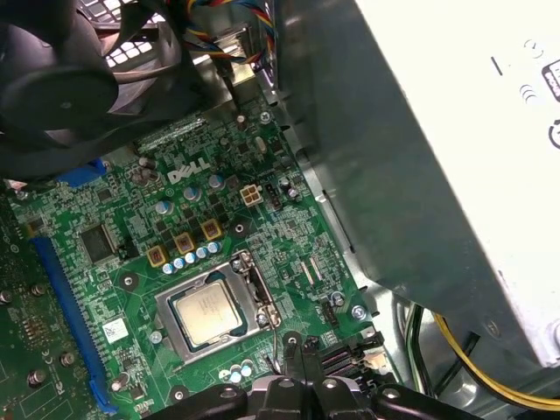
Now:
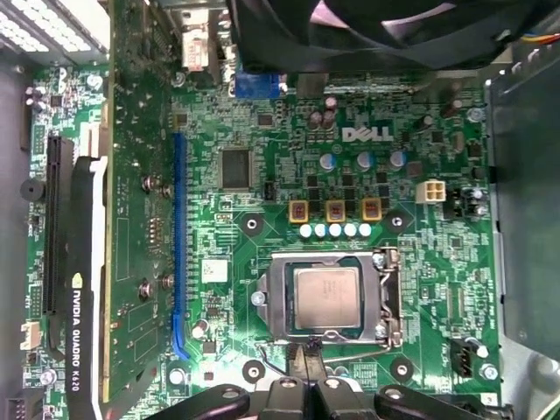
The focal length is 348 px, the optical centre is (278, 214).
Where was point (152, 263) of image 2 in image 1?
[39, 354]
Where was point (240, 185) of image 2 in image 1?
[106, 255]
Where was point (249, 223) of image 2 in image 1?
[126, 281]
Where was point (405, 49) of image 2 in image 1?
[143, 117]
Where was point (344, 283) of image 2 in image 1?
[214, 296]
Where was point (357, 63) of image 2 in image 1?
[121, 139]
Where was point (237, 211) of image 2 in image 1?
[113, 275]
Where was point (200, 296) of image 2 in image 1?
[113, 355]
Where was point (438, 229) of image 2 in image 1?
[274, 219]
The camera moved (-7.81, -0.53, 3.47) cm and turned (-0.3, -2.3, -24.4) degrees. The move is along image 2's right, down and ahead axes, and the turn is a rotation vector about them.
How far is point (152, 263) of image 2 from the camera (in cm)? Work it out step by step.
Match in image 1: (39, 354)
Lens distortion: small
With the camera's turn undone = (39, 354) rotated by (0.3, 2.3, 24.4) degrees = (24, 243)
Shift in x = 24 − 152 = -128 px
Pixels from centre = 24 − 278 = -254 px
Depth = (focal length × move right − pixels from centre × move ahead) / shift = (348 × (-7.81) − (-254) × 3.47) / (-128) = (-2717.88 − (-881.38)) / (-128) = -1836.5 / (-128) = 14.3 cm
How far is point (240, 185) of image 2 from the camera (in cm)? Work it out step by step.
Match in image 1: (106, 255)
Lens distortion: small
With the camera's turn undone = (106, 255) rotated by (0.3, 2.3, 24.4) degrees = (122, 182)
Shift in x = 122 − 240 = -118 px
Pixels from centre = 122 − 278 = -156 px
Depth = (focal length × move right − pixels from centre × move ahead) / shift = (348 × (-7.81) − (-156) × 3.47) / (-118) = (-2717.88 − (-541.32)) / (-118) = -2176.56 / (-118) = 18.4 cm
